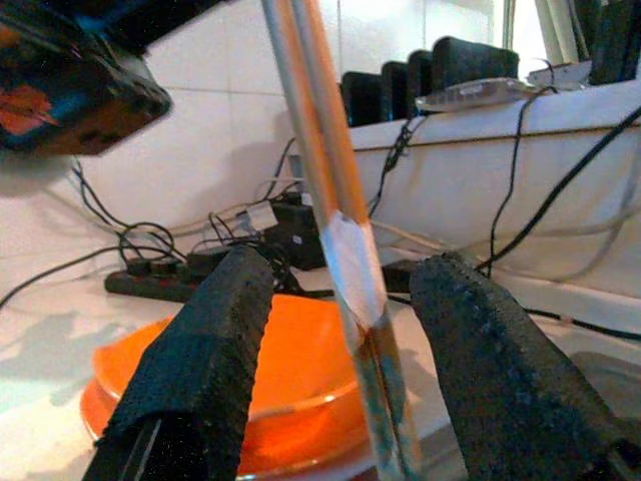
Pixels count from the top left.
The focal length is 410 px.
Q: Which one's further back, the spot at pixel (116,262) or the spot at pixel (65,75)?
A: The spot at pixel (116,262).
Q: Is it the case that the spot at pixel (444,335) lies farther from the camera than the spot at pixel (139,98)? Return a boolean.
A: False
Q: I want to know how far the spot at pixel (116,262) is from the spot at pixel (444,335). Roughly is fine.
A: 77 centimetres.
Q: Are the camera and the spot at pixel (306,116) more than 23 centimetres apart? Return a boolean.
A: False
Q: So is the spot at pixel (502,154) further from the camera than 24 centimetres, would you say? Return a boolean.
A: True
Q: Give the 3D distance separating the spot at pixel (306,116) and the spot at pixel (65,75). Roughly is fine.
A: 6 centimetres.
